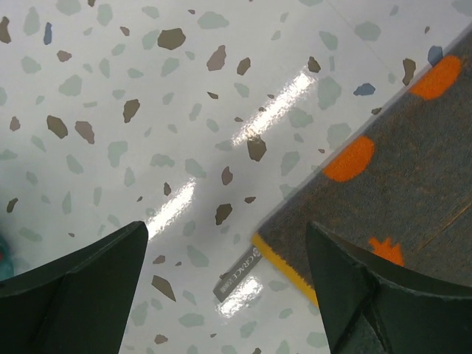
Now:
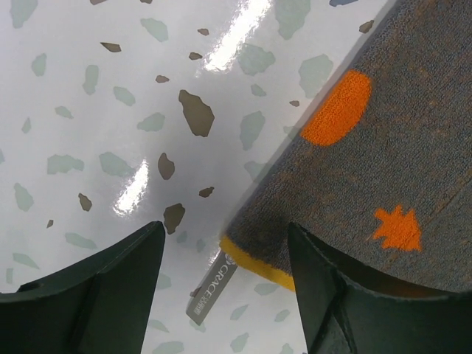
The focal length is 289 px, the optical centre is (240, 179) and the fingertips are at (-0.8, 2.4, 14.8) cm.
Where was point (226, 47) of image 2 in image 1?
[282, 108]
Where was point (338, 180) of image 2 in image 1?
[344, 209]
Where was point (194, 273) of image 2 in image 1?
[227, 259]
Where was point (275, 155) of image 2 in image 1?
[302, 183]
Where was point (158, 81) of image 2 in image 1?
[235, 120]
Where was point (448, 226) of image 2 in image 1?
[426, 264]
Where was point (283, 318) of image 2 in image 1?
[286, 316]
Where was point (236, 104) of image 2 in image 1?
[282, 144]
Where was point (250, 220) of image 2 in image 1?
[277, 223]
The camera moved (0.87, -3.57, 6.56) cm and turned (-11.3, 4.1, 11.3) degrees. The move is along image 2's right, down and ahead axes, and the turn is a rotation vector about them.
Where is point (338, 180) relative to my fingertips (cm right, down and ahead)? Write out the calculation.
Match in image 1: (344, 209)
Lens distortion: small
With the camera's turn undone = (344, 209) rotated by (11.3, -4.1, -11.3) degrees = (320, 133)
Parallax in y = 133 − 180 = -47 px
Pixels from centre = 133 − 179 = -46 px
Depth = (focal length × move down − pixels from centre × move ahead) / parallax = (289 × (-3.57) − (-46) × 6.56) / (-47) = (-1031.73 − (-301.76)) / (-47) = -729.97 / (-47) = 15.5 cm
Right of the camera = (x − centre x) × depth / focal length = (338 − 240) × 15.5 / 289 = 5.3 cm
Down from the camera = (y − centre y) × depth / focal length = (180 − 179) × 15.5 / 289 = 0.1 cm
Offset = (right, down, depth) − fingertips = (5.3, 0.1, 15.5) − (-0.8, 2.4, 14.8) = (6.1, -2.3, 0.7) cm
Would closing now pinch that exact spot? no
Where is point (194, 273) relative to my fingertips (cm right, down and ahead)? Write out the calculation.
Match in image 1: (227, 259)
Lens distortion: small
With the camera's turn undone = (227, 259) rotated by (11.3, -4.1, -11.3) degrees = (217, 204)
Parallax in y = 204 − 273 = -69 px
Pixels from centre = 204 − 179 = 25 px
Depth = (focal length × move down − pixels from centre × move ahead) / parallax = (289 × (-3.57) − 25 × 6.56) / (-69) = (-1031.73 − 164) / (-69) = -1195.73 / (-69) = 17.3 cm
Right of the camera = (x − centre x) × depth / focal length = (194 − 240) × 17.3 / 289 = -2.8 cm
Down from the camera = (y − centre y) × depth / focal length = (273 − 179) × 17.3 / 289 = 5.6 cm
Offset = (right, down, depth) − fingertips = (-2.8, 5.6, 17.3) − (-0.8, 2.4, 14.8) = (-2.0, 3.2, 2.5) cm
Would closing now pinch that exact spot? no
